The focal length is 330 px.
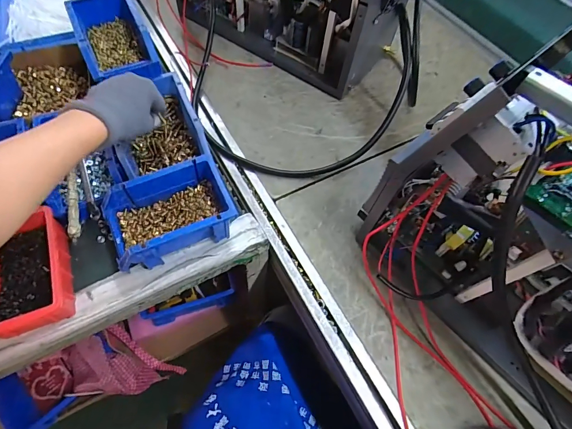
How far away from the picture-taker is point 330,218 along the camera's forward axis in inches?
20.90

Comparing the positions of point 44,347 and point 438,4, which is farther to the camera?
point 438,4

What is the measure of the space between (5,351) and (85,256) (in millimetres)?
137

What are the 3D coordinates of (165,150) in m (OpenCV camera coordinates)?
(-0.186, -0.099, 0.498)

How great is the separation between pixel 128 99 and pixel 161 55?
37.7 centimetres

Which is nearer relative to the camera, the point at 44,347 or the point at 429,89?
the point at 44,347

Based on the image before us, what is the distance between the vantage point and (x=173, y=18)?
2.412 ft

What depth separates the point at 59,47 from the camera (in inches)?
22.12

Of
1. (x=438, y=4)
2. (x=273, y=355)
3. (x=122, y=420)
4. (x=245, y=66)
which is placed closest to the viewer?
(x=273, y=355)

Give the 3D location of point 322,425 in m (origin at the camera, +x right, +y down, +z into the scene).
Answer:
(0.057, 0.333, 0.526)

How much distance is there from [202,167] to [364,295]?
0.950ft

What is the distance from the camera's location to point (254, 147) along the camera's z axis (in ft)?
1.937

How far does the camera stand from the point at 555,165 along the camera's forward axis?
0.272m

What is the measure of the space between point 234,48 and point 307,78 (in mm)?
181

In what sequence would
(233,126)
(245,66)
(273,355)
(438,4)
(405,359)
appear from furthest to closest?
(438,4)
(245,66)
(233,126)
(273,355)
(405,359)

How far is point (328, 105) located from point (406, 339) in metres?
0.439

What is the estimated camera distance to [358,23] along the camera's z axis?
533 mm

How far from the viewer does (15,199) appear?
0.248m

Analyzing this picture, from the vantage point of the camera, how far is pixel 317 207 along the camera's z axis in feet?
1.763

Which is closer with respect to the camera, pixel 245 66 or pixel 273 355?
pixel 273 355

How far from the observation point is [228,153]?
0.582 m

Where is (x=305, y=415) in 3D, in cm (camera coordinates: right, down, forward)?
(2.9, 31.7, 52.5)

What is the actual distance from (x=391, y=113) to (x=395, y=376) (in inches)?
15.47
